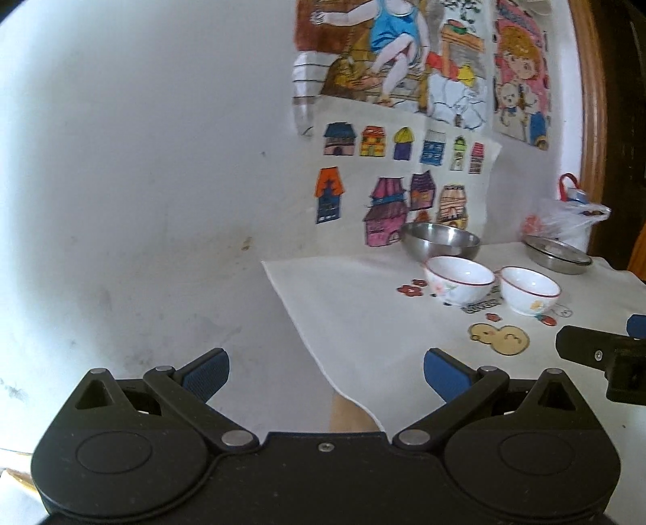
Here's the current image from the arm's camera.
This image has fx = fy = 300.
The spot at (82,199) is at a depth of 29.0 cm.
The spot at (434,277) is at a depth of 32.0 cm.
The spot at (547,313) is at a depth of 31.1 cm.
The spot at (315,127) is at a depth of 37.1 cm.
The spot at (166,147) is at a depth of 31.3 cm.
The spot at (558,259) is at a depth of 42.6 cm.
